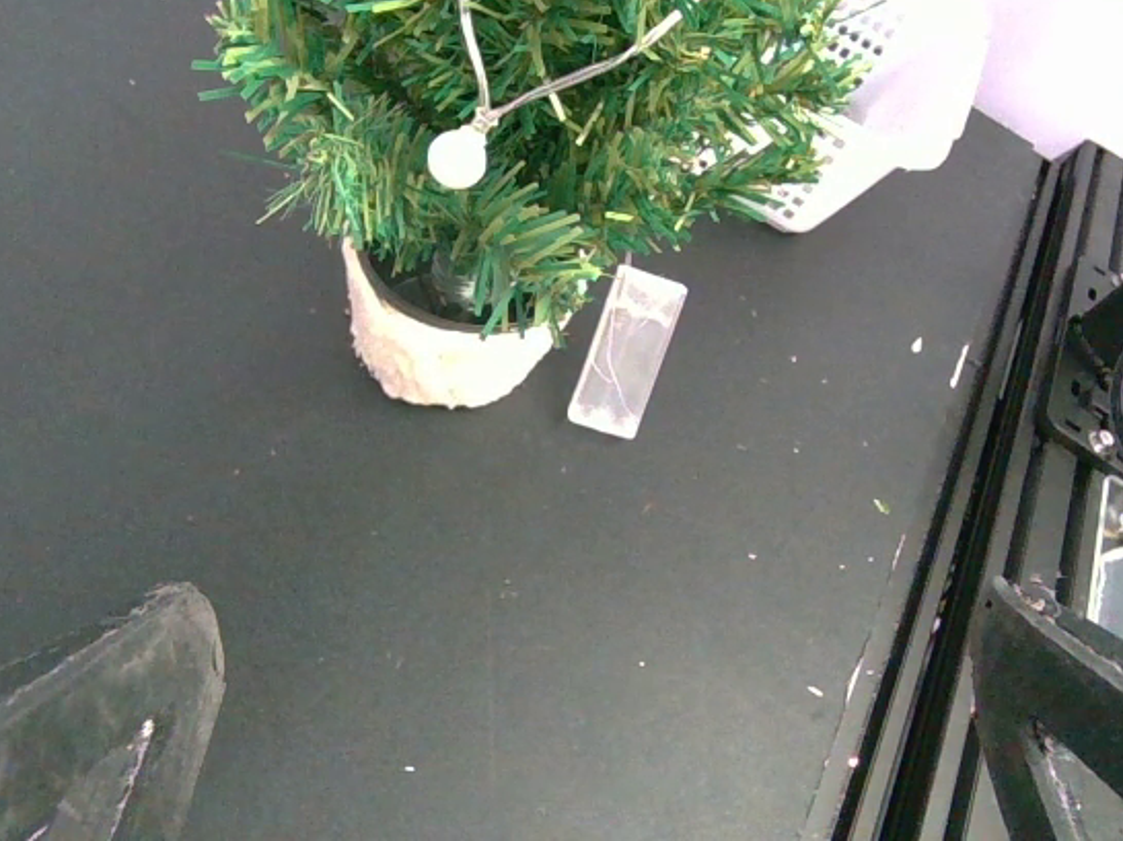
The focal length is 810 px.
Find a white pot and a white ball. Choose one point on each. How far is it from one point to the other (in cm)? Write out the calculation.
White pot: at (424, 358), depth: about 32.7 cm
White ball: at (457, 153), depth: about 21.1 cm
Offset in the image plane: about 6.3 cm
Depth offset = 32.7 - 21.1 = 11.6 cm
Distance = sqrt(offset in the image plane^2 + depth offset^2) = sqrt(6.3^2 + 11.6^2) = 13.2 cm
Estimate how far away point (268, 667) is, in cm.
28.6
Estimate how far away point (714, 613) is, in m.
0.351
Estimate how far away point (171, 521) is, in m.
0.305
